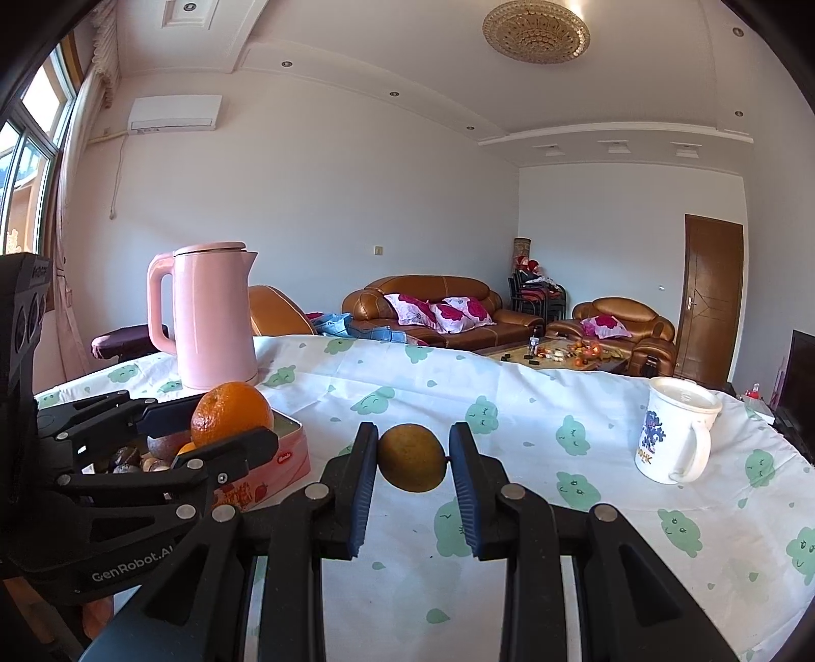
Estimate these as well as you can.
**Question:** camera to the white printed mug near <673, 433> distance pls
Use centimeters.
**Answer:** Roughly 22.0 cm.

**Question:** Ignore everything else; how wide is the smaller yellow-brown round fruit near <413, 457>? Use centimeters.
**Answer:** 2.5 cm or so.

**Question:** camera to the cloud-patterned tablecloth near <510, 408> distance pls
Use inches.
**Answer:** 15.3 in or so.

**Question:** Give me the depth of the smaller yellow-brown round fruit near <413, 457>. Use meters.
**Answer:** That's 0.108 m.

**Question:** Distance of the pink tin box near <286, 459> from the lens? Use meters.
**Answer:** 0.240 m from the camera.

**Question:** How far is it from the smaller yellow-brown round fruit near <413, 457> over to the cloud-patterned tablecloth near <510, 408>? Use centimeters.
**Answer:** ~31.0 cm

